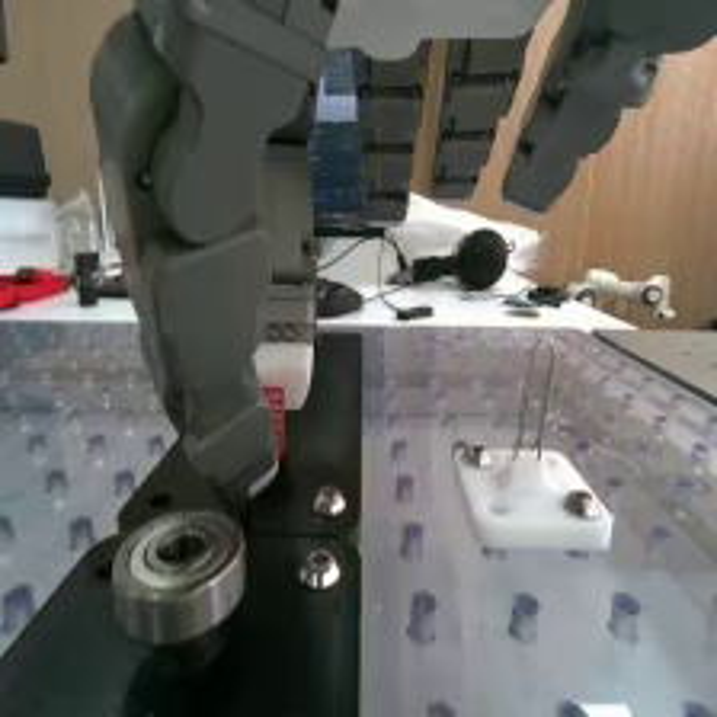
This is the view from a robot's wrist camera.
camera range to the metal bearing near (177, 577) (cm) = 7.8
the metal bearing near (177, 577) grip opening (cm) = 2.3
